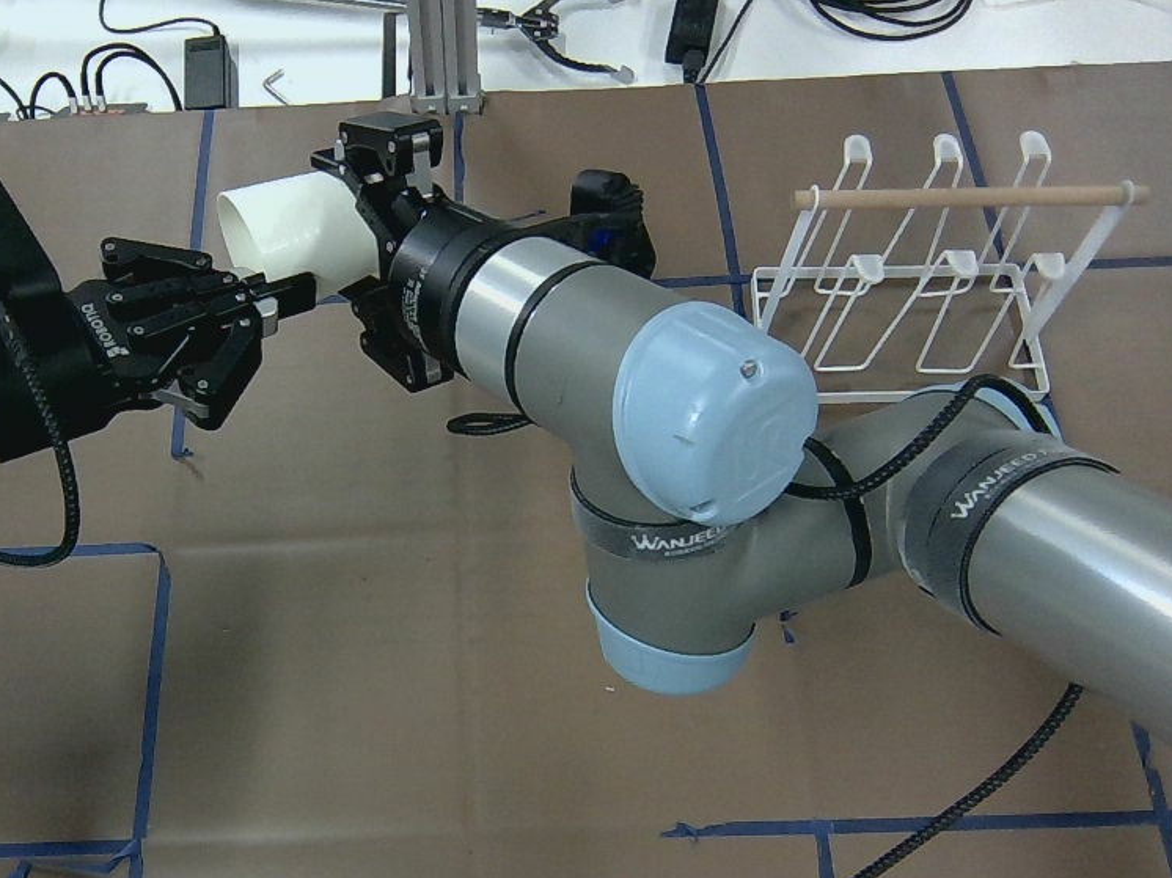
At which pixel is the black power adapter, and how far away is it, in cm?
(211, 73), 119.8 cm
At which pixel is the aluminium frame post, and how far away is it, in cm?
(445, 82), 103.6 cm
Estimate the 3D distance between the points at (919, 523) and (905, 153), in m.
0.700
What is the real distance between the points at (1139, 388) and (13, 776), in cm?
95.2
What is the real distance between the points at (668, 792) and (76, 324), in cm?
51.9
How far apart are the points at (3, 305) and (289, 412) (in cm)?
49.8
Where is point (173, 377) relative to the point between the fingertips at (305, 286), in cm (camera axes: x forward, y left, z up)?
-4.4, 6.1, -5.6
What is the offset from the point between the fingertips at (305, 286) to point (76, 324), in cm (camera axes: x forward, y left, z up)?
-8.4, 9.6, -3.8
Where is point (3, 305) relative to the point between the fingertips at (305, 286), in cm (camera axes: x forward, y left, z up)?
-14.8, 10.4, -4.3
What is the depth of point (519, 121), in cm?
106.0
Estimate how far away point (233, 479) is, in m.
0.918
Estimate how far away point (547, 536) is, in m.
0.877
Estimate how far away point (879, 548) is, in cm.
49.0
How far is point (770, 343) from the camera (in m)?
0.400
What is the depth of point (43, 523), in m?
0.911
